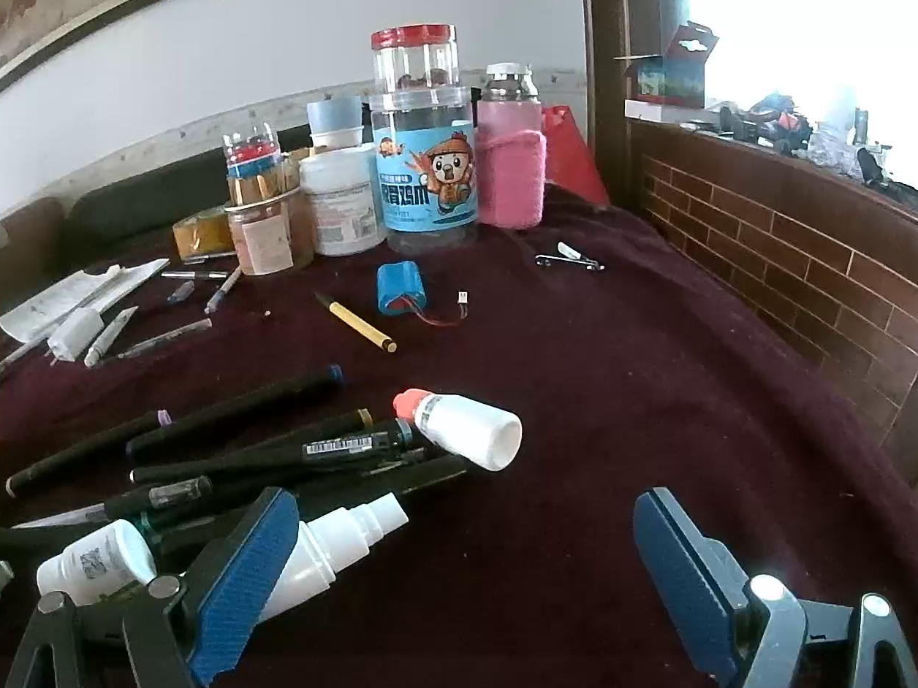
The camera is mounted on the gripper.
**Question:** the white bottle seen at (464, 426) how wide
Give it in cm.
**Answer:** 2.6 centimeters

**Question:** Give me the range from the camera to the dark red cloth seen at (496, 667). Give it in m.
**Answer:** 0.131 meters

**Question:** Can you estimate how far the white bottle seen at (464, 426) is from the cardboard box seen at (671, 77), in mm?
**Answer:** 1214 millimeters

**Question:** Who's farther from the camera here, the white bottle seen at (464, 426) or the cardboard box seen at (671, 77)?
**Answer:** The cardboard box

